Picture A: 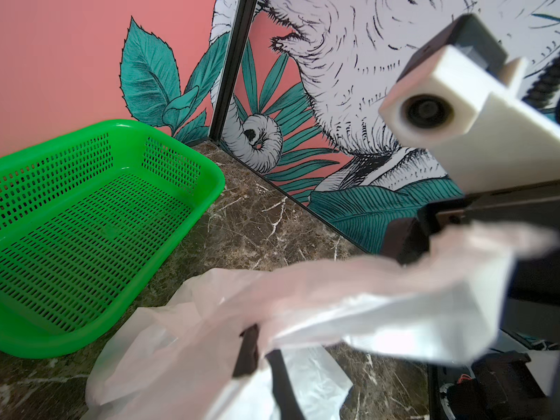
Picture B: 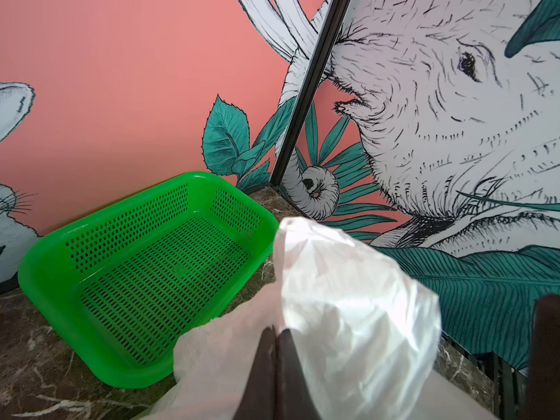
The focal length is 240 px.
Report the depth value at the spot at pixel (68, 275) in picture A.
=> 12.3 inches
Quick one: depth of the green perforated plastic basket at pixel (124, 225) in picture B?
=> 17.0 inches
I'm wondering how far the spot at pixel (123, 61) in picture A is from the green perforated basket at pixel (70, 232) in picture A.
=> 12.1 inches
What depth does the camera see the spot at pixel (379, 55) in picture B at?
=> 22.2 inches
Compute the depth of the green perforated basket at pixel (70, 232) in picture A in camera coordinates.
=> 13.8 inches
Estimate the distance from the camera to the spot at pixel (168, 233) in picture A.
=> 17.0 inches
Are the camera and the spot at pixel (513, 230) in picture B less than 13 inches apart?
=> no
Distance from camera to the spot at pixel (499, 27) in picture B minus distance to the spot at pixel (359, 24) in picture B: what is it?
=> -5.6 inches
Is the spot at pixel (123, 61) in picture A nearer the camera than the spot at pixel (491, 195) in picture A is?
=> no
